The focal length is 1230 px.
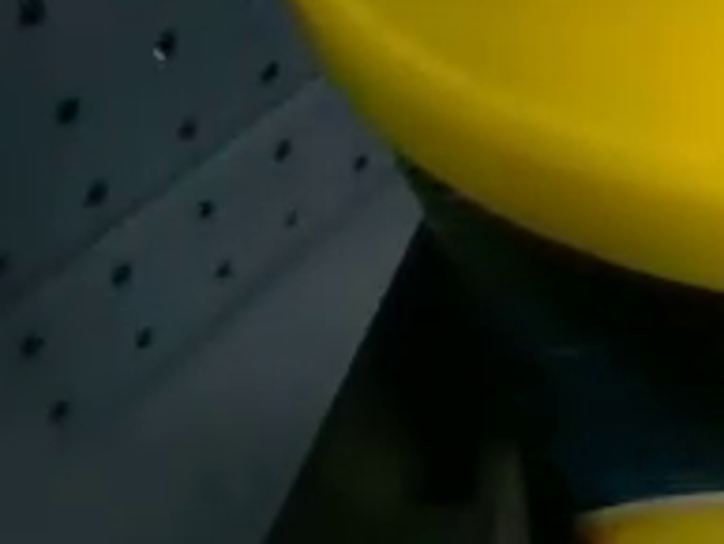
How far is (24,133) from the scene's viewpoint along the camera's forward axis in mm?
276

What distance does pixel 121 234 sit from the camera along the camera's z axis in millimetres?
303

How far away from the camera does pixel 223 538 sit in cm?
28.3

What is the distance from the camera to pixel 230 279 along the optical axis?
329 mm

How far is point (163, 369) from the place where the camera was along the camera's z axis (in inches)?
12.55

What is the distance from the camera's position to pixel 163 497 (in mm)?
293

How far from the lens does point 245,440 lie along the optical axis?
11.75 inches

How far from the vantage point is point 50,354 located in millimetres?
305

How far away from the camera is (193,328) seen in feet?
1.068
